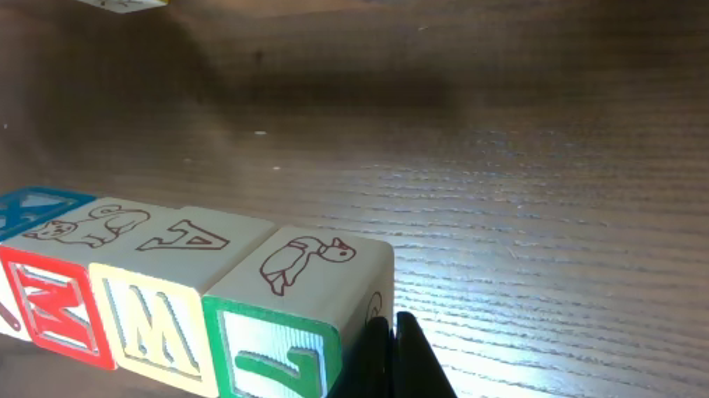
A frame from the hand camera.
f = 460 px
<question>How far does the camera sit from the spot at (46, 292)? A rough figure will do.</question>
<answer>11 cm</answer>
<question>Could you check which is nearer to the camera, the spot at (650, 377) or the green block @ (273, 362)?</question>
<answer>the green block @ (273, 362)</answer>
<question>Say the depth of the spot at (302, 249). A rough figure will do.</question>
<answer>11 cm</answer>
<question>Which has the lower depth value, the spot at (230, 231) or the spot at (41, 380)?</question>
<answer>the spot at (230, 231)</answer>
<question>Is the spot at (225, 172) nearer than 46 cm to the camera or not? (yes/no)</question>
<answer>yes</answer>
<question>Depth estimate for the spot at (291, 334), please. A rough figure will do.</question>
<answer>8 cm</answer>
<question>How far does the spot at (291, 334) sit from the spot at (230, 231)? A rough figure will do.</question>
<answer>4 cm</answer>
